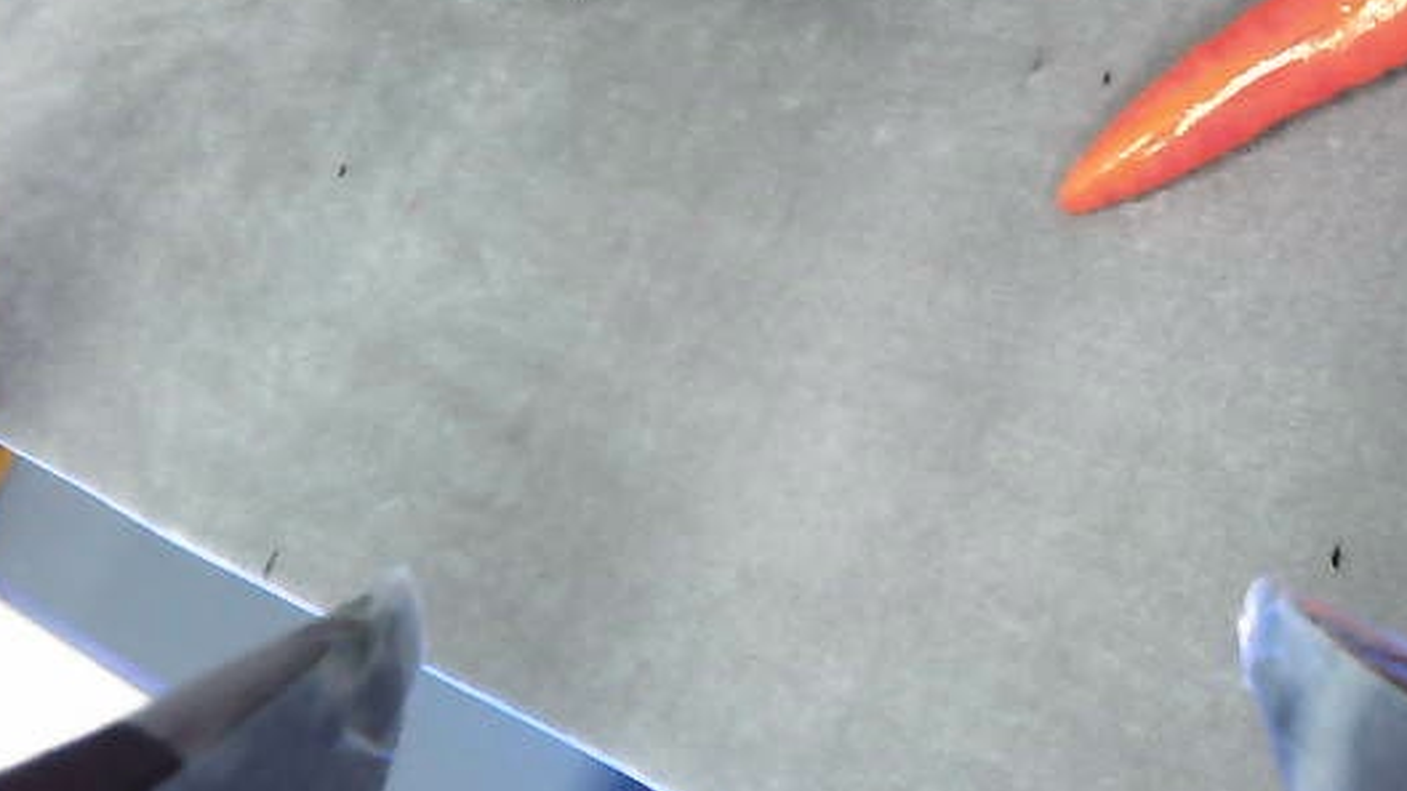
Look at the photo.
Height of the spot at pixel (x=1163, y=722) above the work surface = 0.0 cm.
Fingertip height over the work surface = 20.9 cm.
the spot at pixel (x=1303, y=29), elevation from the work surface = 3.0 cm.
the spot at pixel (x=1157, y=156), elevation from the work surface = 1.6 cm.
